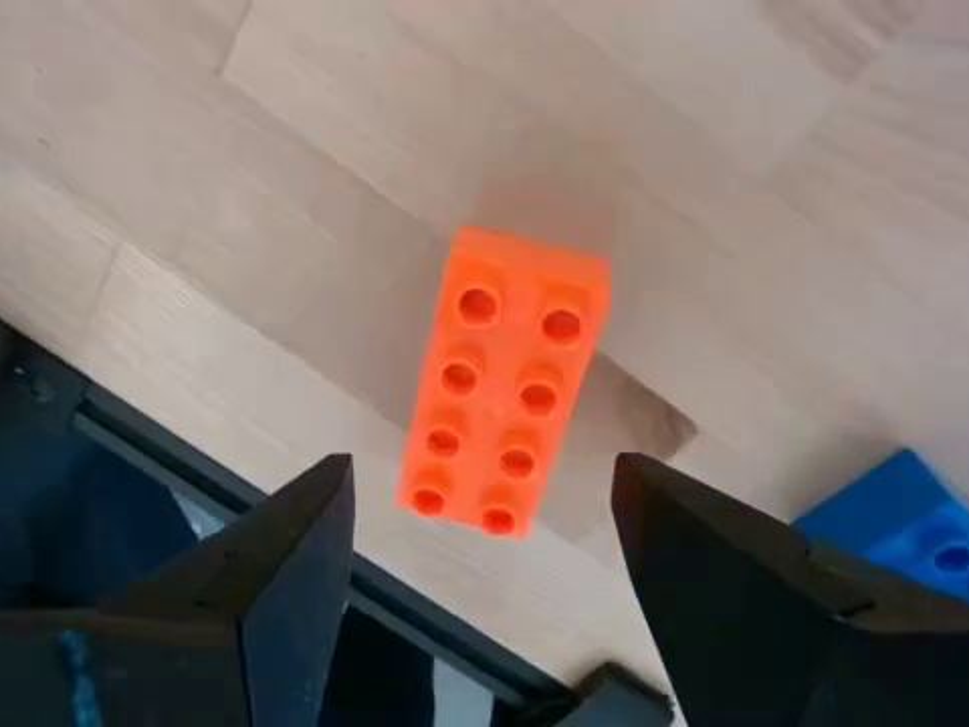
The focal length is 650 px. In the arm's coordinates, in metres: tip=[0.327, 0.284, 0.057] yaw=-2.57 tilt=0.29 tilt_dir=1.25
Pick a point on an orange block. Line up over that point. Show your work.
Orange block: at (501, 380)
Going straight down, the gripper lands at: (507, 375)
Offset right in the picture ≈ -0.001 m
Offset up in the picture ≈ -0.002 m
Picture right, in the arm's axes = (cos(yaw), sin(yaw)) = (cos(-2.57), sin(-2.57)) = (-0.841, -0.541)
Picture up, in the arm's axes = (-sin(yaw), cos(yaw)) = (0.541, -0.841)
Move = offset right × picture right + offset up × picture up = -0.001 × (-0.841, -0.541) + (-0.002) × (0.541, -0.841) = (0.000, 0.002) m
New position = tip + move = (0.327, 0.284) + (0.000, 0.002) = (0.327, 0.286) m
Distance to move = √(0.000² + 0.002²) = 0.002 m
Already lined up (within 0.02 m)? 0.002 < 0.02, so yes
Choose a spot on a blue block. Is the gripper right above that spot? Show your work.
Blue block: at (941, 546)
Going straight down, the gripper lands at: (507, 375)
Offset right in the picture ≈ 0.093 m
Offset up in the picture ≈ -0.030 m
Picture right, in the arm's axes = (cos(yaw), sin(yaw)) = (cos(-2.57), sin(-2.57)) = (-0.841, -0.541)
Picture up, in the arm's axes = (-sin(yaw), cos(yaw)) = (0.541, -0.841)
Move = offset right × picture right + offset up × picture up = 0.093 × (-0.841, -0.541) + (-0.030) × (0.541, -0.841) = (-0.094, -0.025) m
New position = tip + move = (0.327, 0.284) + (-0.094, -0.025) = (0.233, 0.259) m
Distance to move = √((-0.094)² + (-0.025)²) = 0.097 m
Lined up (within 0.02 m)? 0.097 ≥ 0.02, so no
